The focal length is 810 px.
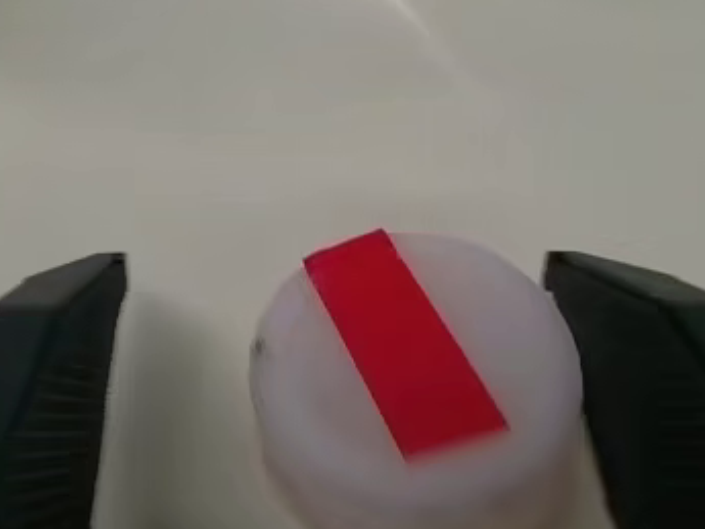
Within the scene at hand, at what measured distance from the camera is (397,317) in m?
0.089

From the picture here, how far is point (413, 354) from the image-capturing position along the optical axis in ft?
0.285

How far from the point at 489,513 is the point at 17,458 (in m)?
0.049

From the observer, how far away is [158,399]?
0.103 meters

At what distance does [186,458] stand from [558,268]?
0.051 meters

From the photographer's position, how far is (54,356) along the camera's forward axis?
2.80 inches

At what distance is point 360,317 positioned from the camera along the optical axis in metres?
0.089

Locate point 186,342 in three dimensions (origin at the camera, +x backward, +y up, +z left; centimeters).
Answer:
(-10.7, -1.0, 2.2)

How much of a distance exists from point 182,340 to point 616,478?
0.178 ft

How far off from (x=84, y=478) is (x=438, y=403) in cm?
3.6

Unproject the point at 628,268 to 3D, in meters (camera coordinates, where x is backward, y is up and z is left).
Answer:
(-0.093, 0.000, -0.030)

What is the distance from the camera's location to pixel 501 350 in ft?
0.290

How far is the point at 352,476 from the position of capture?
83mm

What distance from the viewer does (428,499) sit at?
0.083 metres

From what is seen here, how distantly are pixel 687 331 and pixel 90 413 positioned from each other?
58 millimetres

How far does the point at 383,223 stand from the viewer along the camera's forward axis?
12.3cm

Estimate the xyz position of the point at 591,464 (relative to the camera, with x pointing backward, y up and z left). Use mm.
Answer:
(-101, -24, -28)
